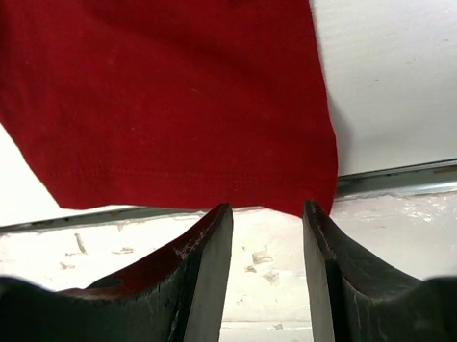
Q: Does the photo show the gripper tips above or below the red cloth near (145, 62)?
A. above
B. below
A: B
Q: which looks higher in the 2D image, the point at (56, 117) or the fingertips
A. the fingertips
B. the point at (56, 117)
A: B
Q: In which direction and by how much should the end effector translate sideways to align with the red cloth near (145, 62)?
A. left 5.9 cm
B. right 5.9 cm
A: A
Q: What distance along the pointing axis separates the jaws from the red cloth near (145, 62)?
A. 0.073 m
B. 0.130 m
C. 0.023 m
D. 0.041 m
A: A
